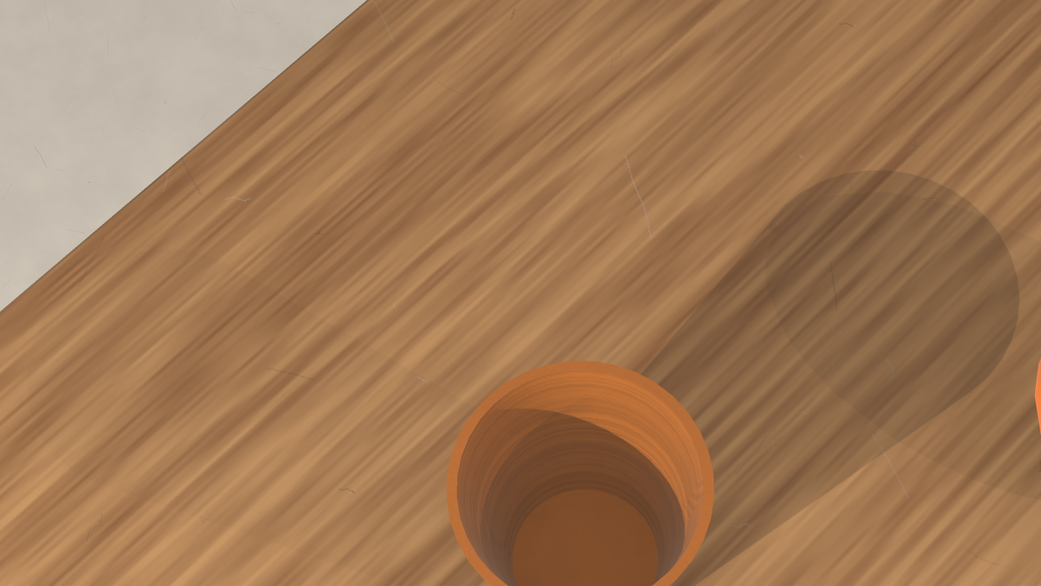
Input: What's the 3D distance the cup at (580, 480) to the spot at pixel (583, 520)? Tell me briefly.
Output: Estimated: 1.3cm.
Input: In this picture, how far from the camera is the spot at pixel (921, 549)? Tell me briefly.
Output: Roughly 60.1cm.
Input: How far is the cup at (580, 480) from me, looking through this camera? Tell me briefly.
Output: Approximately 60.4cm.
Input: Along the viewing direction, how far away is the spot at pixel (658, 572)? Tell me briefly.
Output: The depth is 59.4cm.
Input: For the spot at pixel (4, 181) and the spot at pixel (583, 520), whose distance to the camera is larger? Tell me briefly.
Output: That's the spot at pixel (4, 181).
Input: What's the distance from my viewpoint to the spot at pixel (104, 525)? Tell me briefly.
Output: It's about 61.8cm away.
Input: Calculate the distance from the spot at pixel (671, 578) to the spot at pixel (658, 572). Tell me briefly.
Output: Approximately 8.1cm.
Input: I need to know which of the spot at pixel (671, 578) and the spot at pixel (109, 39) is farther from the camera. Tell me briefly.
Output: That would be the spot at pixel (109, 39).
